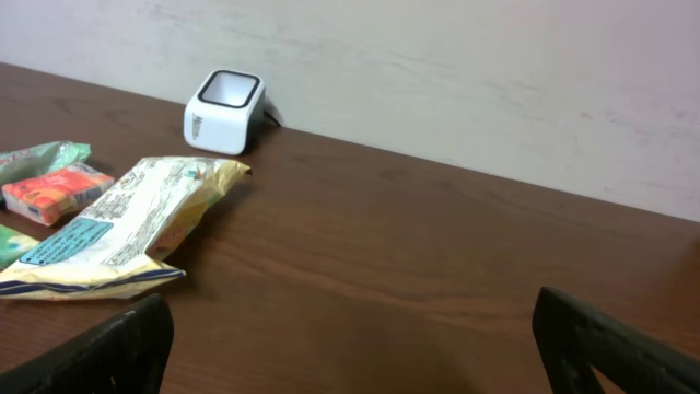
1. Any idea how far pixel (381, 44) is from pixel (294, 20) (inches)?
In the real scene, pixel (381, 44) and pixel (294, 20) are separated by 5.4 inches, point to point.
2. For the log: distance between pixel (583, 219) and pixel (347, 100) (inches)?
The real-world distance between pixel (583, 219) and pixel (347, 100) is approximately 16.0 inches.
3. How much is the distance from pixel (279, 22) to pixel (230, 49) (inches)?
Measured in 3D, the distance from pixel (279, 22) to pixel (230, 49) is 3.8 inches.
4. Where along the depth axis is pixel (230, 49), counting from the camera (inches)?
The camera's distance to pixel (230, 49) comes out to 22.7 inches.
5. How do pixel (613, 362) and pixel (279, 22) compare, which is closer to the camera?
Out of pixel (613, 362) and pixel (279, 22), closest to the camera is pixel (613, 362).
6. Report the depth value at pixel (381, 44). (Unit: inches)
The distance between the lens and pixel (381, 44) is 21.2 inches.
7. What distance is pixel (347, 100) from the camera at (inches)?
In this image, the depth of pixel (347, 100) is roughly 23.2 inches.
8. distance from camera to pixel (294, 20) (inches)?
From the viewpoint of this photo, pixel (294, 20) is 21.3 inches away.
